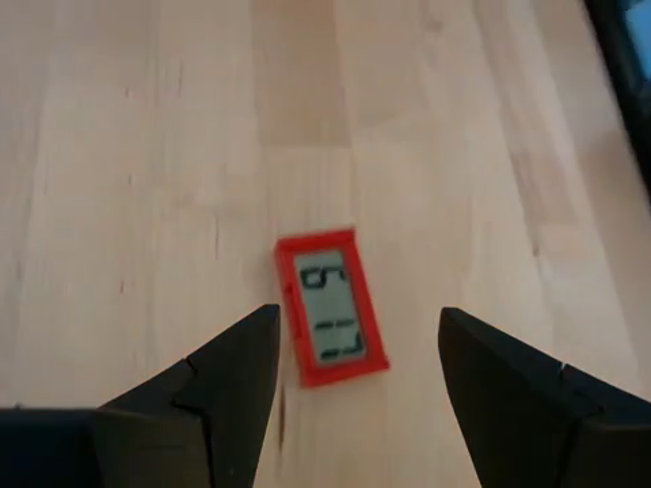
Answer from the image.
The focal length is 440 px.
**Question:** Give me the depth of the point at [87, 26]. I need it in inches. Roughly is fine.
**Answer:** 8 in

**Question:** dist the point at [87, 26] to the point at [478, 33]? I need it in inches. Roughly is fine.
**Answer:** 9 in

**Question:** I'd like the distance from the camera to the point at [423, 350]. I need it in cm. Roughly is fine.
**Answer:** 20 cm

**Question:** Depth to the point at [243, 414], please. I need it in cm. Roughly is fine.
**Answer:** 7 cm

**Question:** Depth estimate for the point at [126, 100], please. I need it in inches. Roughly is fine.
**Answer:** 8 in

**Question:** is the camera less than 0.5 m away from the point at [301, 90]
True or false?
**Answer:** true

